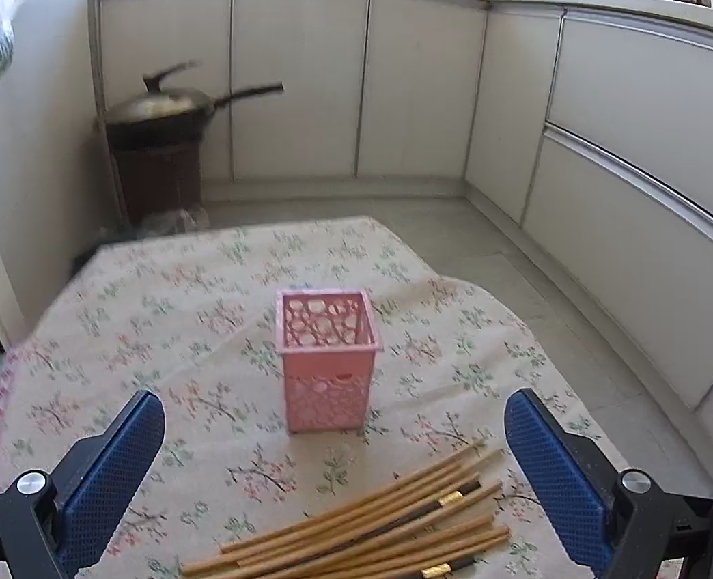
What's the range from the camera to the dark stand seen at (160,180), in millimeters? 948 mm
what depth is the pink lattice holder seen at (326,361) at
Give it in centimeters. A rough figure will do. 30 cm
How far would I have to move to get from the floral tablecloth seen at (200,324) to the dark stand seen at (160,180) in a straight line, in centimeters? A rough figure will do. 67 cm
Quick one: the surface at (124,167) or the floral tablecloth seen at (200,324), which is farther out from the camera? the surface at (124,167)
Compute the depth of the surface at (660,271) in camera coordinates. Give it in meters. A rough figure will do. 0.69 m
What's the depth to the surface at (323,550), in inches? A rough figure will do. 10 in
